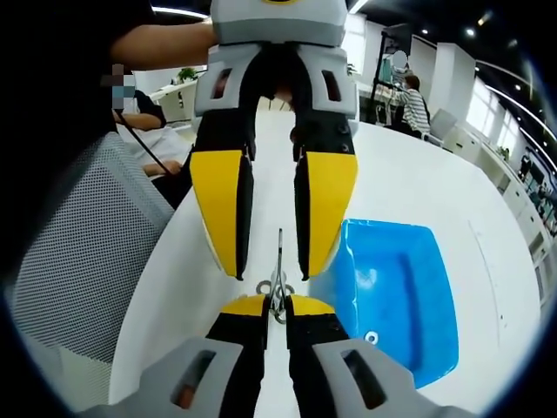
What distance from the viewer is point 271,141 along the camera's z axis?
1.316 ft

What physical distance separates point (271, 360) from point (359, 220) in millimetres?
158

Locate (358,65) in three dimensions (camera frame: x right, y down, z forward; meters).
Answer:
(1.602, -3.000, 2.594)

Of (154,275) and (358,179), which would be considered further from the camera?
(358,179)

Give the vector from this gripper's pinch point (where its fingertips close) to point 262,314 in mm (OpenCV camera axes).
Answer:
(-13, -11, -44)

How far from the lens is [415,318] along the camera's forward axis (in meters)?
0.14

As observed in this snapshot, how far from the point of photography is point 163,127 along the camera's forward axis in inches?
26.33

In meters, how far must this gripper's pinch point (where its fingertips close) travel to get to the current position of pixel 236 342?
0.07

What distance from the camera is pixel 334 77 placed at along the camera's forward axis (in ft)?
0.23

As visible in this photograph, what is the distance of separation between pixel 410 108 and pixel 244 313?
6.994 feet

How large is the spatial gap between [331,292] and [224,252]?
147 mm

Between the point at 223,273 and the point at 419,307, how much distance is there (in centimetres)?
22.9

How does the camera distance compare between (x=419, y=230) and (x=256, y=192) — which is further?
(x=256, y=192)

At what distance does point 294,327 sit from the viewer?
7.1 cm

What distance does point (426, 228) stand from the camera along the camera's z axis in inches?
6.50

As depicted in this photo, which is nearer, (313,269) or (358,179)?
(313,269)

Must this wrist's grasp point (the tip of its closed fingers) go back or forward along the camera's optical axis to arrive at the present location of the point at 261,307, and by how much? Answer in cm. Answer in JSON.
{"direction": "back", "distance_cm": 3.7}

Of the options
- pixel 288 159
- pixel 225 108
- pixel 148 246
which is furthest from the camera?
pixel 288 159

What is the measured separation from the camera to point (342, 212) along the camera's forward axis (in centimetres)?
6.8

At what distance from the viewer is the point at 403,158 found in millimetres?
396

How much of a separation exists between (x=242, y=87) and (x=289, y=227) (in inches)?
7.18

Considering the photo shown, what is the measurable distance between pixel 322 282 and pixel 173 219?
0.705 ft

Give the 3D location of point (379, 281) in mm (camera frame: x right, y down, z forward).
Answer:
(113, 78, 178)

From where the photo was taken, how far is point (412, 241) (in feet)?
0.59

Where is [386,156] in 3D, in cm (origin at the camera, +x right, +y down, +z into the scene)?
(26.8, -14.2, 38.9)

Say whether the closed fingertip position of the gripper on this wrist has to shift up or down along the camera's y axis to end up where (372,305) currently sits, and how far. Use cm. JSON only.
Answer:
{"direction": "down", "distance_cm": 3.6}

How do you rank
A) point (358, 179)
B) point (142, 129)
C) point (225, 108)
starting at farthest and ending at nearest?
point (142, 129)
point (358, 179)
point (225, 108)
